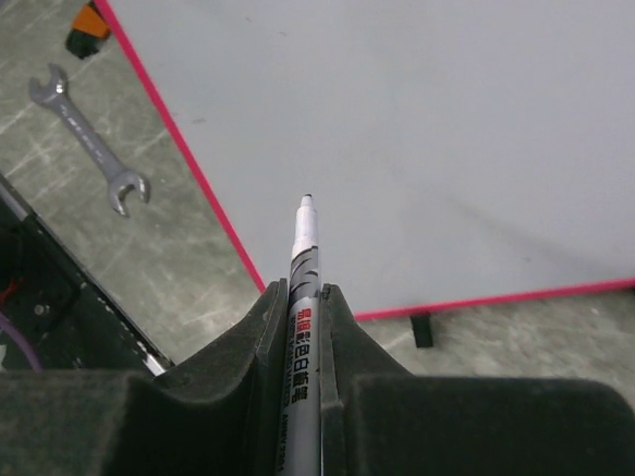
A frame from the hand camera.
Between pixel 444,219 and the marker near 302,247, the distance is 0.160m.
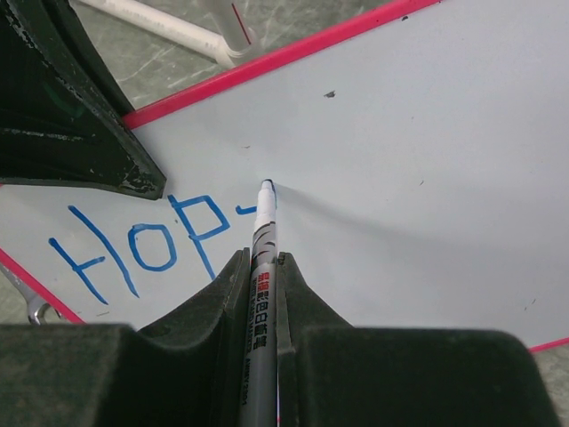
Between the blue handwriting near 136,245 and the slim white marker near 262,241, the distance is 0.086m.
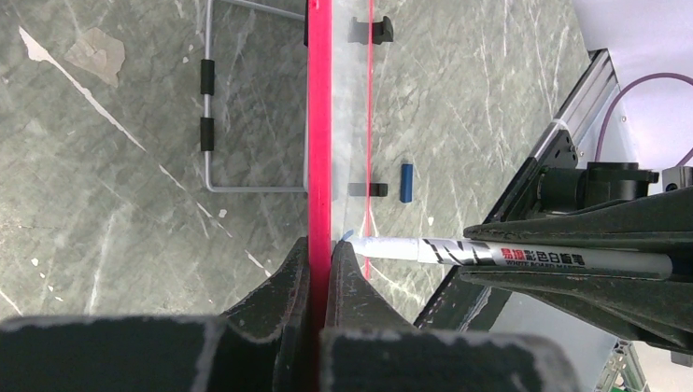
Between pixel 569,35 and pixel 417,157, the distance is 0.370m.
